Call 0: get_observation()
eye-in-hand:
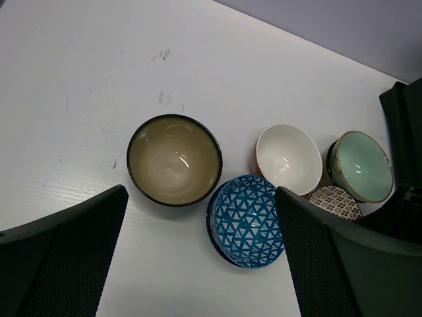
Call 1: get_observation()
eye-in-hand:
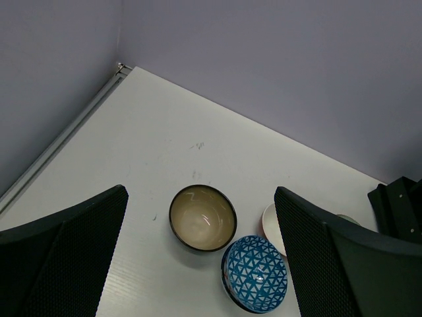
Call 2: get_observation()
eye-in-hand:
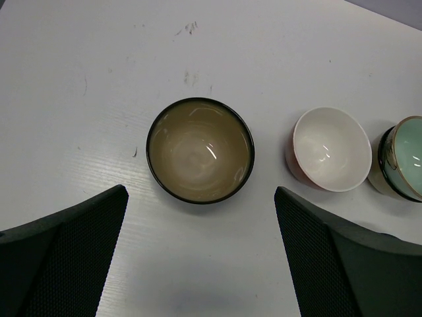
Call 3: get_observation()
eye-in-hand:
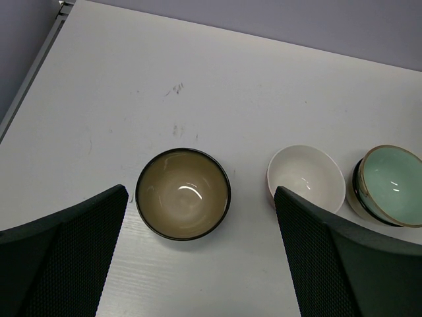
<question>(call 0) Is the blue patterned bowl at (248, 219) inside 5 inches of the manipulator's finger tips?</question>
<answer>no</answer>
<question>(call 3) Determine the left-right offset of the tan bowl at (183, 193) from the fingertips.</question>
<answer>left by 1.4 inches</answer>
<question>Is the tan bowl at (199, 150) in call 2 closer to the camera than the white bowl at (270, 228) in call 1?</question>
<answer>yes</answer>
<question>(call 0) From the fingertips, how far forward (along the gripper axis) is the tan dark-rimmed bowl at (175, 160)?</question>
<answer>around 6.2 inches</answer>
